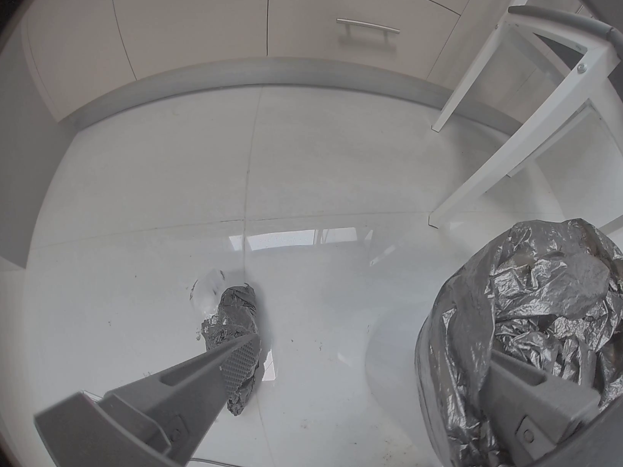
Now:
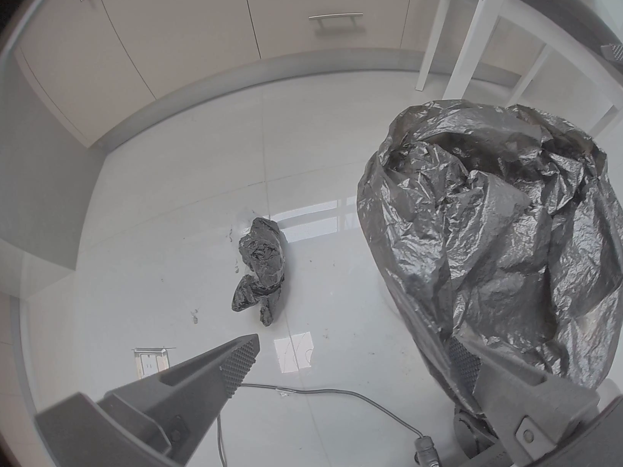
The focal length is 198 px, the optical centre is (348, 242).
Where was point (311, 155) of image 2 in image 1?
[306, 194]
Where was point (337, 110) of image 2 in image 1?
[345, 139]
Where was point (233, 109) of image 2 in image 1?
[222, 110]
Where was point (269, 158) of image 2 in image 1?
[252, 188]
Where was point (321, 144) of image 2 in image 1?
[321, 181]
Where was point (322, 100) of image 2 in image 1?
[329, 122]
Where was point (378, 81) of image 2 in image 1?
[394, 111]
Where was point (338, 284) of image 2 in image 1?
[323, 371]
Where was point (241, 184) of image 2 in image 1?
[213, 218]
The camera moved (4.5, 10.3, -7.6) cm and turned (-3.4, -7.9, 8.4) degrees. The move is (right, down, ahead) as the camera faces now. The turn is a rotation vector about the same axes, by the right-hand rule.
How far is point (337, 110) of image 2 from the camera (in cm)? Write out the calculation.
In image 1: (345, 139)
Lens distortion: too large to triangulate
Depth ≈ 50.3 cm
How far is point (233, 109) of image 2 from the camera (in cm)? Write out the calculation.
In image 1: (222, 110)
Lens distortion: too large to triangulate
Depth ≈ 50.4 cm
